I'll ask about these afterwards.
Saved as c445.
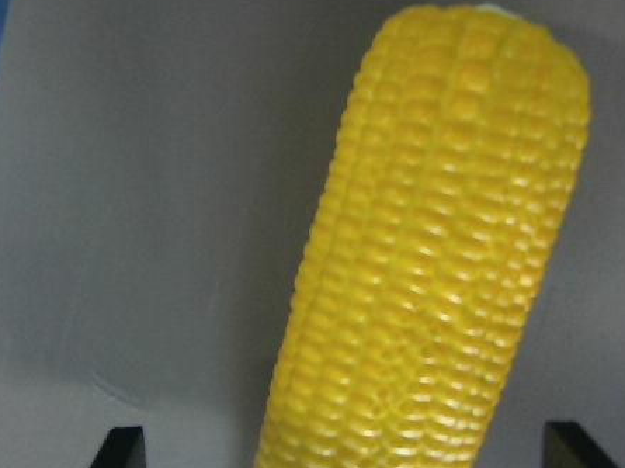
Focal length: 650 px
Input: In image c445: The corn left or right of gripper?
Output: right
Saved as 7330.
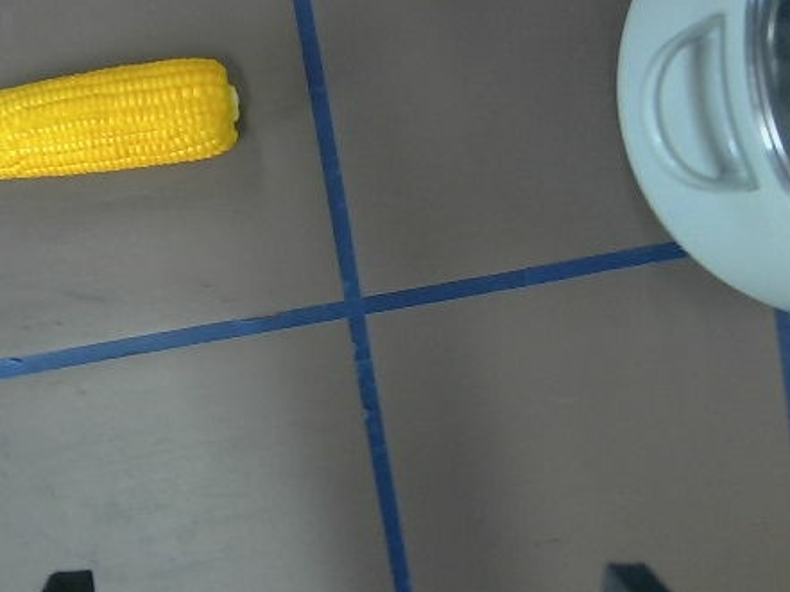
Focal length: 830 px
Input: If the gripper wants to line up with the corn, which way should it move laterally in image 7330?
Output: left
